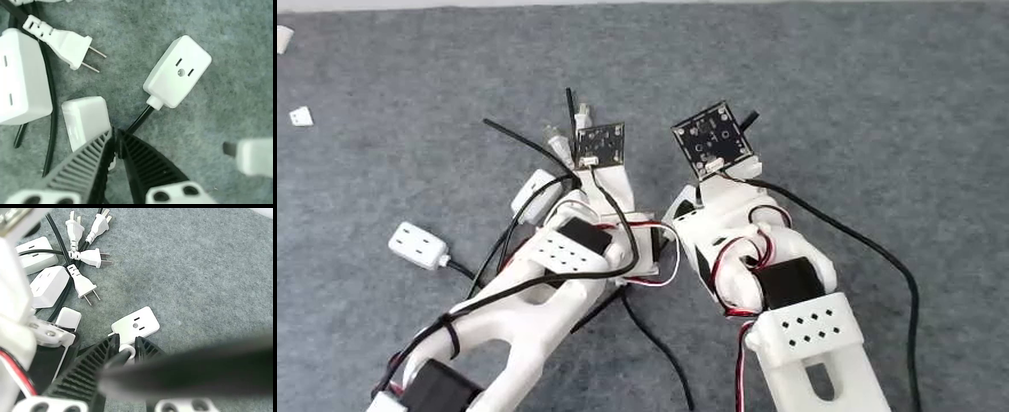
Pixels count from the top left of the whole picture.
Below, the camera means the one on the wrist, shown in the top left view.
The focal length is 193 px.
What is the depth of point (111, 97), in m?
0.120
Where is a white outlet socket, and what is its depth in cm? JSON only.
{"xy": [178, 71], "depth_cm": 12.0}
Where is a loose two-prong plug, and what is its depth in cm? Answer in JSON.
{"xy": [64, 41], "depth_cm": 10.7}
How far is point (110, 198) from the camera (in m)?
0.133
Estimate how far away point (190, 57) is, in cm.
11.6
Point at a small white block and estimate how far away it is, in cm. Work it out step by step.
Position in the image: (85, 121)
Edges: (66, 127), (108, 117)
Apparent size = sqrt((108 - 66)**2 + (127 - 117)**2) = 43 px
Physical size ~ 2.6 cm
Distance = focal length * physical size / apparent size = 193 * 2.6 / 43 = 11.7 cm
